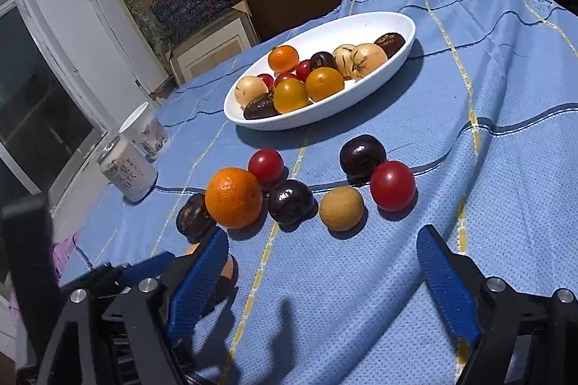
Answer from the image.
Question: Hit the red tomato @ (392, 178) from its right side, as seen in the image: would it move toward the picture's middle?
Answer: yes

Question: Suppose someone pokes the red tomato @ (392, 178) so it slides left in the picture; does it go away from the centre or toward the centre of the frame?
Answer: toward the centre

